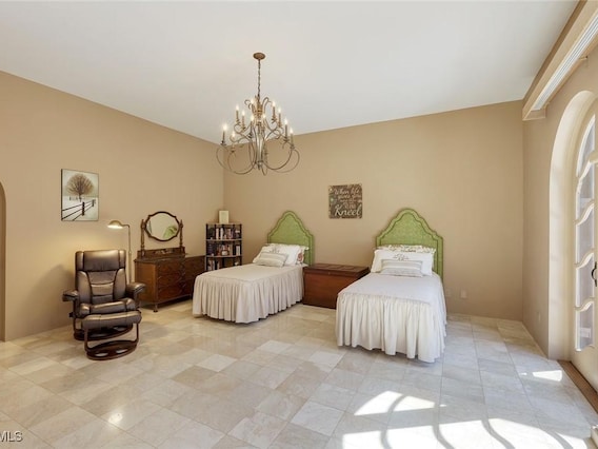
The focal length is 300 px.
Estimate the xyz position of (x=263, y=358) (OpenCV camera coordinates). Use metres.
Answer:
(-0.38, 1.41, 3.09)

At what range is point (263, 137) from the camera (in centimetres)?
315

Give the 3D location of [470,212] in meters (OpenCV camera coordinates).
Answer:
(2.52, -0.18, 4.50)

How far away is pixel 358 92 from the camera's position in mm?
3936

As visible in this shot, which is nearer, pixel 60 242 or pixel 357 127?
pixel 60 242

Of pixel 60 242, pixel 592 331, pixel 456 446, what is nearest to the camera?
pixel 456 446

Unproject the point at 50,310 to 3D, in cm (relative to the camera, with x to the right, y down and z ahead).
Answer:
(-331, 114, 378)

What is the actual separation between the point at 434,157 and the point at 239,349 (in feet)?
12.9

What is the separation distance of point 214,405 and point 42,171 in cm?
367

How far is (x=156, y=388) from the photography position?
2.49 metres

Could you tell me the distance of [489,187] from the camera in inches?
173

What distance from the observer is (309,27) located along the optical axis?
2640mm

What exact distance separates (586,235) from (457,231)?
5.77 ft

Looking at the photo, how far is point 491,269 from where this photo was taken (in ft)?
14.4

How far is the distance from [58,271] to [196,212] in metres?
2.54

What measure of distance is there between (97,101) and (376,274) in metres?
4.77

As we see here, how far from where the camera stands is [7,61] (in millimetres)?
3120

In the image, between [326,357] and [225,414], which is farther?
[326,357]

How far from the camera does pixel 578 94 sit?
99.6 inches

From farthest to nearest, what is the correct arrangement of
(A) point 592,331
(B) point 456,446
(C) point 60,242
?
1. (C) point 60,242
2. (A) point 592,331
3. (B) point 456,446

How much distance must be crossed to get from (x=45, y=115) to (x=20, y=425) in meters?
3.56

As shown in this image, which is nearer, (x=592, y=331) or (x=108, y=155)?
(x=592, y=331)

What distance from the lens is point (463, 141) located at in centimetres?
452
